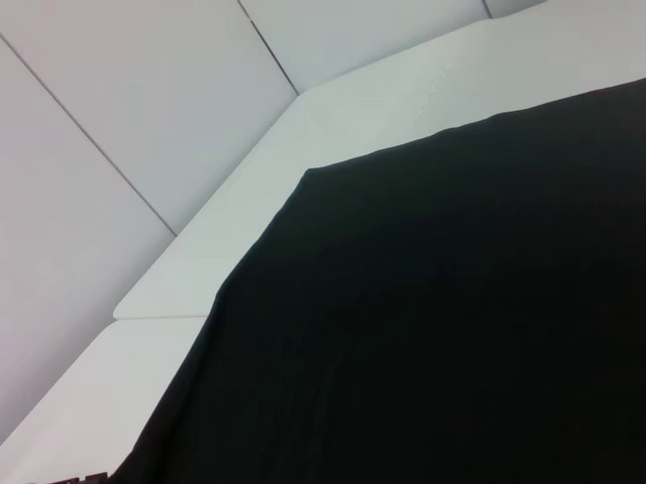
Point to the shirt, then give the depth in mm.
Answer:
(454,334), 452 mm

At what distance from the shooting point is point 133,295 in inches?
34.59

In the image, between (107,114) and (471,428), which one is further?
(107,114)

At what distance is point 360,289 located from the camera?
55.9 centimetres

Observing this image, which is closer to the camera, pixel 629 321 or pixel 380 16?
pixel 629 321

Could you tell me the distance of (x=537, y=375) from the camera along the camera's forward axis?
385 millimetres

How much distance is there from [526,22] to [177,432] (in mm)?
681

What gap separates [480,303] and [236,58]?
76.9cm

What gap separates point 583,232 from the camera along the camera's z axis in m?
0.460

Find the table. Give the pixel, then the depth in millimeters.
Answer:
(333, 152), 867 millimeters

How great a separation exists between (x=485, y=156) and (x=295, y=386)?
299mm

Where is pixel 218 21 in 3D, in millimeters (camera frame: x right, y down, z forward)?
(-189, -379, 1049)

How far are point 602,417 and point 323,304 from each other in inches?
11.21

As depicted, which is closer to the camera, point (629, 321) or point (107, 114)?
point (629, 321)

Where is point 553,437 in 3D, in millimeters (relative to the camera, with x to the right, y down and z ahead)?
(126, 109, 347)

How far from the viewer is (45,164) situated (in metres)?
0.854

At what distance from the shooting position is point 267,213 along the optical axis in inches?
32.83

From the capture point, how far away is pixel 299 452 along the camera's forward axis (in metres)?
0.446

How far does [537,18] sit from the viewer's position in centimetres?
82.5
